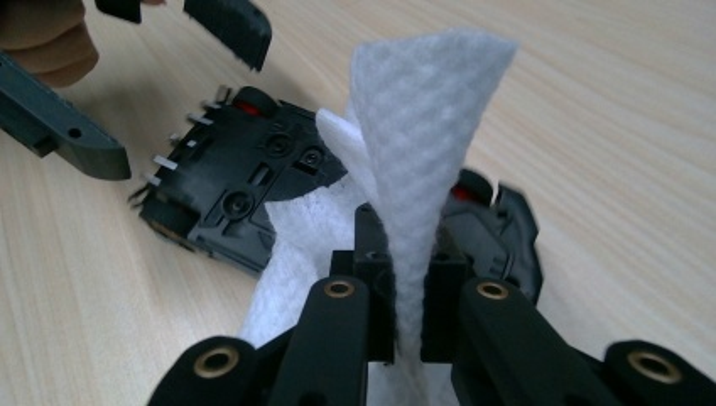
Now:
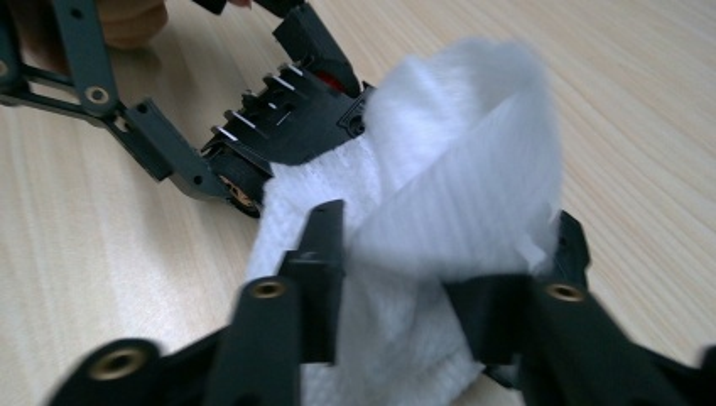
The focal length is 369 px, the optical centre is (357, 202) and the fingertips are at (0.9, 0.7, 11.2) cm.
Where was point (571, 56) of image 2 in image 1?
[525, 23]
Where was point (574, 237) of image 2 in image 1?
[517, 210]
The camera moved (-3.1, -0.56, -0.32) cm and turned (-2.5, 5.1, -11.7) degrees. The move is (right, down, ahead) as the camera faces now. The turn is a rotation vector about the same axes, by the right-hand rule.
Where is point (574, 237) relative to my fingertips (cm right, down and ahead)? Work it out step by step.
Same point in image 1: (517, 210)
Lens distortion: small
Corrected for the turn = (517, 210) rotated by (2.5, -5.1, 11.7) degrees = (476, 222)
Parallax in x = 476 - 574 = -98 px
Pixels from centre = 476 - 357 = 119 px
Depth = (focal length * move right - pixels from centre * move ahead) / parallax = (369 * (-3.1) - 119 * (-0.32)) / (-98) = (-1143.9 - (-38.08)) / (-98) = -1105.82 / (-98) = 11.3 cm
Right of the camera = (x - centre x) * depth / focal length = (574 - 357) * 11.3 / 369 = 6.6 cm
Down from the camera = (y - centre y) * depth / focal length = (237 - 202) * 11.3 / 369 = 1.1 cm
Offset = (right, down, depth) - fingertips = (6.6, 1.1, 11.3) - (0.9, 0.7, 11.2) = (5.7, 0.4, 0.1) cm
Is that point where the fingertips would close? no
